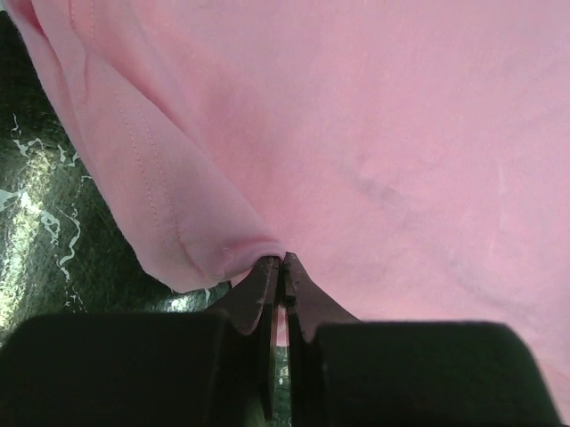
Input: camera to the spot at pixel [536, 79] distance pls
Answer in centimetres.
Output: 26.3 centimetres or so.
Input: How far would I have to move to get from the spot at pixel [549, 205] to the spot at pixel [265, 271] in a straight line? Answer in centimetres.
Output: About 28.9 centimetres.
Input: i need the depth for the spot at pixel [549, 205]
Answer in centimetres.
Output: Looks like 28.9 centimetres.
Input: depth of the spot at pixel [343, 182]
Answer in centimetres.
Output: About 20.6 centimetres.
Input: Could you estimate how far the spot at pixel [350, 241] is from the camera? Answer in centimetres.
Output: 21.1 centimetres, roughly.
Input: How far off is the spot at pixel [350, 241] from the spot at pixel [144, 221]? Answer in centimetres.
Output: Close to 11.7 centimetres.
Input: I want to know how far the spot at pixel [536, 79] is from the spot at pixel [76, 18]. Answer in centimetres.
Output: Roughly 30.5 centimetres in a straight line.
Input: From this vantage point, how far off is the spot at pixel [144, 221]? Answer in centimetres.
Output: Somewhere near 15.8 centimetres.
